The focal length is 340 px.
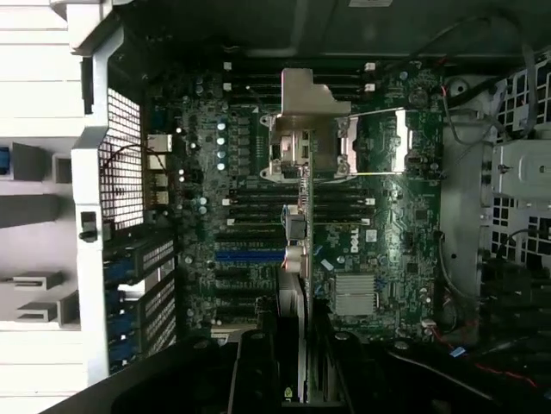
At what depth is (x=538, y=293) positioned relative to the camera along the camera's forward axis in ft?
0.963

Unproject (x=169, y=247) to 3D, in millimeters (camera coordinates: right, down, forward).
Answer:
(-107, 36, 343)

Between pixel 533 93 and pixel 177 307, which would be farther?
pixel 177 307

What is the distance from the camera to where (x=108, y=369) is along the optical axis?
0.731 feet

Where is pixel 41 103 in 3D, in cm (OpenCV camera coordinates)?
(-26.1, -12.1, 37.5)

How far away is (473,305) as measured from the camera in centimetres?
37.0

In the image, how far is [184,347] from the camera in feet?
0.325

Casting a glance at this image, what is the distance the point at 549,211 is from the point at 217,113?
12.87 inches

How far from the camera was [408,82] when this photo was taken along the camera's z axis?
13.92 inches

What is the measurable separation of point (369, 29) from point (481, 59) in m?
0.149

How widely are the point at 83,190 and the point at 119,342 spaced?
0.387 feet

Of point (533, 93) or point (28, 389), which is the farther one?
point (28, 389)

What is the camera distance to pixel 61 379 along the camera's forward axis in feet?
1.295

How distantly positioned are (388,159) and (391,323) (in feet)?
0.589

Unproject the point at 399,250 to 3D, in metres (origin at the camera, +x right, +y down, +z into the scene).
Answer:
(0.136, 0.043, 0.367)

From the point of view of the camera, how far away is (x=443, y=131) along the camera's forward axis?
1.182 ft

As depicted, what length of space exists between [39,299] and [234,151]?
28.2cm

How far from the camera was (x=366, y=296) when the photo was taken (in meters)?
0.366

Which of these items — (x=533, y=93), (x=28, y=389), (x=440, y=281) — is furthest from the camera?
(x=28, y=389)

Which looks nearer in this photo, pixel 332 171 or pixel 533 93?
pixel 533 93

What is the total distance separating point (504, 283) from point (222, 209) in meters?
0.275

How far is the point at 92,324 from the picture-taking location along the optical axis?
0.219 m

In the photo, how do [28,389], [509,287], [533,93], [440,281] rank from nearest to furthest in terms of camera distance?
[533,93] → [509,287] → [440,281] → [28,389]
